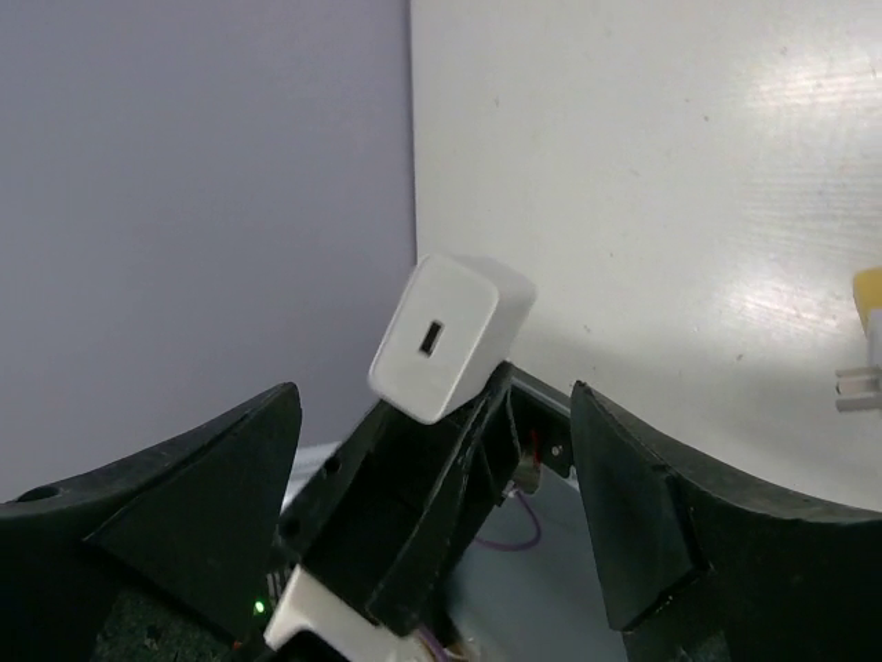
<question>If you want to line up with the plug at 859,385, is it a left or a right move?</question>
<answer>Right.</answer>
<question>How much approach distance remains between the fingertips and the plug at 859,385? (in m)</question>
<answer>0.069 metres.</answer>
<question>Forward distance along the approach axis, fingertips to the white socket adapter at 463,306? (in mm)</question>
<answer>33 millimetres.</answer>
